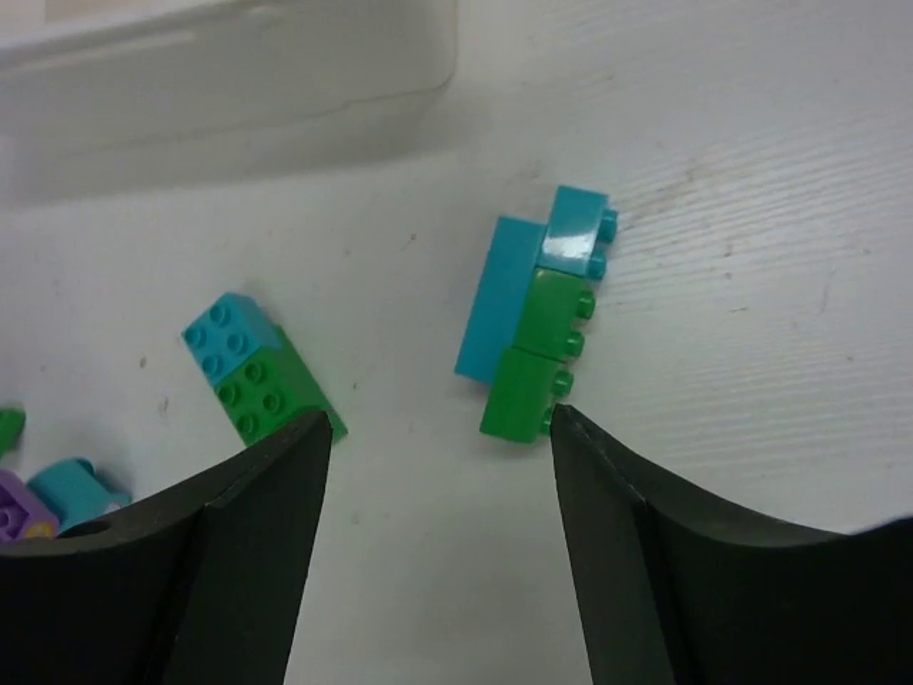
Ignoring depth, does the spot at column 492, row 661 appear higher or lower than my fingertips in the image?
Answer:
Lower
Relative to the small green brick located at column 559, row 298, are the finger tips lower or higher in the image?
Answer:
Lower
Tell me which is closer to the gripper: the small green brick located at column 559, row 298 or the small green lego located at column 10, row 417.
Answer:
The small green brick
